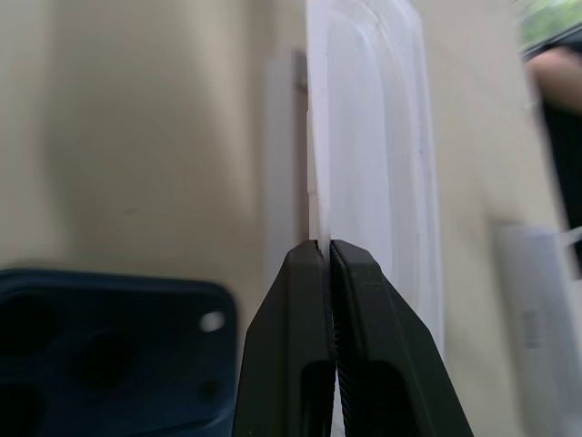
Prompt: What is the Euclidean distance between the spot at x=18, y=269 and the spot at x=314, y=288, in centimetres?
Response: 7.8 cm.

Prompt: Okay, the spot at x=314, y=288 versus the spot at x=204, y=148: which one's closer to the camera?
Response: The spot at x=314, y=288.

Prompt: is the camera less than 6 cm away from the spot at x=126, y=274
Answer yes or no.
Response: No.

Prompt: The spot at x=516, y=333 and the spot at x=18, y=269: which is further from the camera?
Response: The spot at x=516, y=333.

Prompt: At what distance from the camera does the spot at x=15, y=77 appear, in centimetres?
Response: 10.2 cm.

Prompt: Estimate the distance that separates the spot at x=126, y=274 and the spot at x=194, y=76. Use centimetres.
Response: 8.0 cm.

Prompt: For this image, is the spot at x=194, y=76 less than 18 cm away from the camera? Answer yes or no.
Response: Yes.

